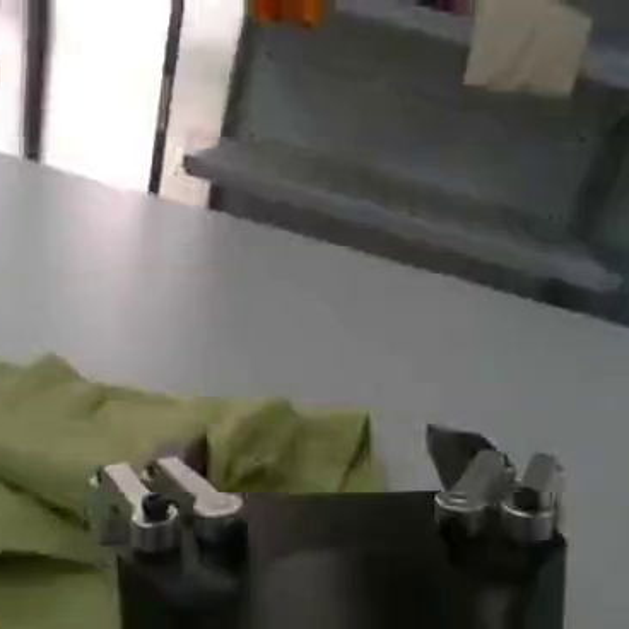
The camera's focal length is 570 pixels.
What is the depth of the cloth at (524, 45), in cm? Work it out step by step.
Actual size ≈ 19.5 cm
Opposite edges: (471, 41), (584, 50)
Size in the image = √((584 - 471)² + (50 - 41)²) = 113 px
Distance = focal length × actual size / size in the image = 570 × 19.5 / 113 = 98.4 cm
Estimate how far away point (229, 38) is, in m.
1.56
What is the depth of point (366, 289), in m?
0.52
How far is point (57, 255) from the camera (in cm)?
42.5
